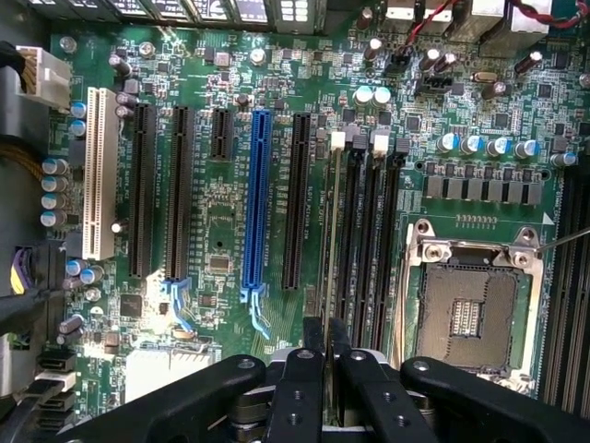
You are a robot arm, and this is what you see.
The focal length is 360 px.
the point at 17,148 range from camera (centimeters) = 17.3
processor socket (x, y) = 470,309
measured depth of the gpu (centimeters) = no gpu in this image
